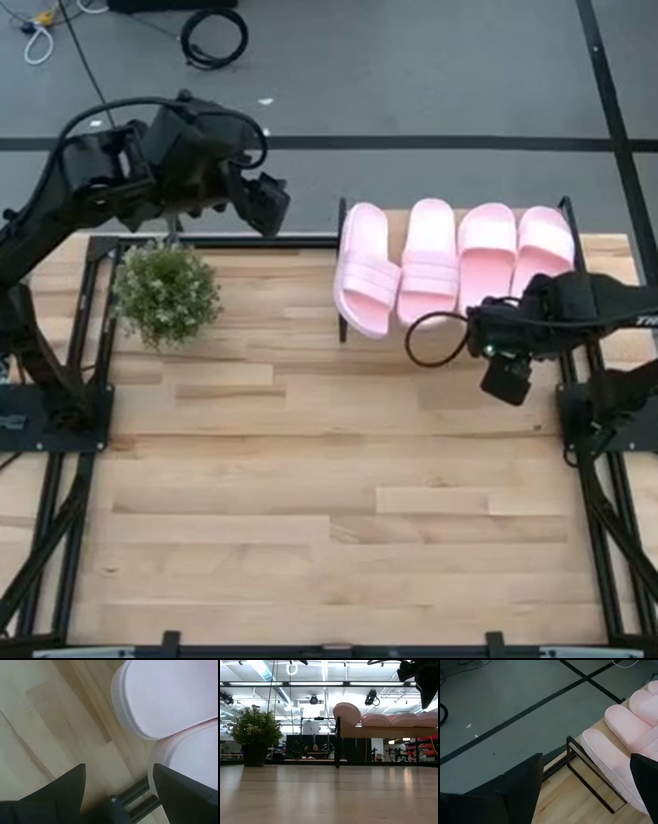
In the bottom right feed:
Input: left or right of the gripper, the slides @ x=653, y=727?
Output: right
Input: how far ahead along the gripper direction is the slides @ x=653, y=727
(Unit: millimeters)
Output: 317 mm
